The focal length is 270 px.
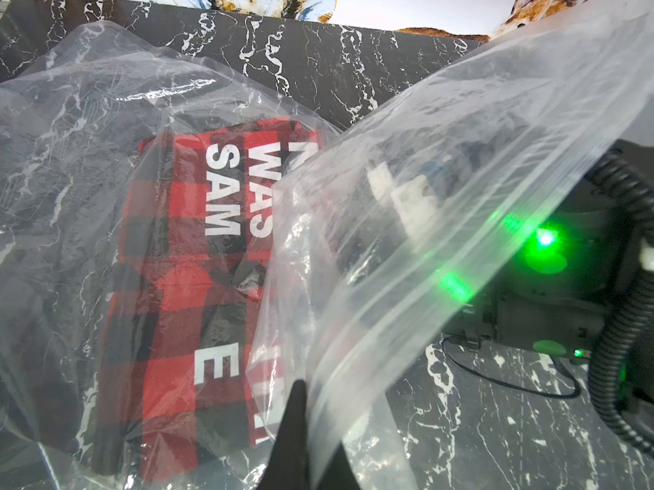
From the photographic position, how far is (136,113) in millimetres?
324

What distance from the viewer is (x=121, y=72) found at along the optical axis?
0.343m

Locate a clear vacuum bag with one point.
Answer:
(31,191)

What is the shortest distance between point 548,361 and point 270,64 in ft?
1.632

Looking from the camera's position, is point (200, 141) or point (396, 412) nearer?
point (396, 412)

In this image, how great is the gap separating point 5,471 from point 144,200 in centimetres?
22.6

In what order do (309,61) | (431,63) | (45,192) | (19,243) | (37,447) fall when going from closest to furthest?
1. (37,447)
2. (19,243)
3. (45,192)
4. (309,61)
5. (431,63)

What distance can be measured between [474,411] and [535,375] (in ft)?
0.270

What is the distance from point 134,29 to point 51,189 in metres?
0.265

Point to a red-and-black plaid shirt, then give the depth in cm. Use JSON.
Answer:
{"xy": [175, 297], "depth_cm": 25.5}

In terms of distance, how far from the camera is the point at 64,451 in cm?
20.1

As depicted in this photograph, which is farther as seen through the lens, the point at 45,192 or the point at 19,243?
the point at 45,192

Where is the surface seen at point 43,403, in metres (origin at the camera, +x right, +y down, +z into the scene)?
(-0.229, 0.120, 0.208)

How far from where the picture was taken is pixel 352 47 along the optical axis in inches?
17.87

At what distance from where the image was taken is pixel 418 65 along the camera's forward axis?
0.463 metres

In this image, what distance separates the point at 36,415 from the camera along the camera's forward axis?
205 mm

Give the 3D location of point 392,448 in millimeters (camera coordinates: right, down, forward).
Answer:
(56, 168, 250)

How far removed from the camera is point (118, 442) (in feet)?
0.690

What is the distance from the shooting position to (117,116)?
1.041 feet
